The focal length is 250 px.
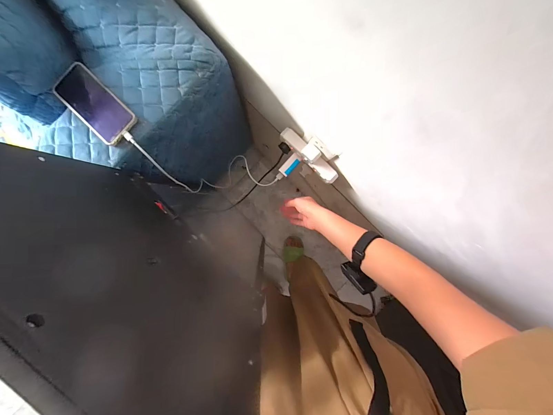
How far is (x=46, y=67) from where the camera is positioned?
18.77 inches

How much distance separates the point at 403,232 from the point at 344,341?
1.017 feet

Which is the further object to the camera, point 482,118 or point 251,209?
point 251,209

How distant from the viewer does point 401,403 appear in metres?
0.378

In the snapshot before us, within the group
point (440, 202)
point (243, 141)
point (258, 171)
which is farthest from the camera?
point (258, 171)

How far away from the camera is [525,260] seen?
1.073ft

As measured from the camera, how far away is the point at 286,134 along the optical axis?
2.097 feet

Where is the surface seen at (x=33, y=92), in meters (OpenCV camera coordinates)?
(-0.479, -0.227, 0.489)

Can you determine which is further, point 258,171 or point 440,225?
point 258,171

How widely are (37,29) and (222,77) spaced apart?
13.63 inches

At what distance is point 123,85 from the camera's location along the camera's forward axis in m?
0.490

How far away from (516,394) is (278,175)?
58.2 centimetres

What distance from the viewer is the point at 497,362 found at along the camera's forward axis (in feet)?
0.540

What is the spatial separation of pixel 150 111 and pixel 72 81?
200mm

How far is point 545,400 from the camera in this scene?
0.140m

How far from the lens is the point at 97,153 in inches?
19.48

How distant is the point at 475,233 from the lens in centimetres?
36.7

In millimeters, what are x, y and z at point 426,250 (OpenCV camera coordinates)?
(362, 104, 596)

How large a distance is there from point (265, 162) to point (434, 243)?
961mm

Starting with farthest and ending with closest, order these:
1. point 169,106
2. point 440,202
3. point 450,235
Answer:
point 169,106 > point 450,235 > point 440,202

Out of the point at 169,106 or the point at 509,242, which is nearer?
the point at 509,242

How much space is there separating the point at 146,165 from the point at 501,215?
0.635 m

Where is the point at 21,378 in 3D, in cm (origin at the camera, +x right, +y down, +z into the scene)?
(-13.1, 8.8, 12.7)
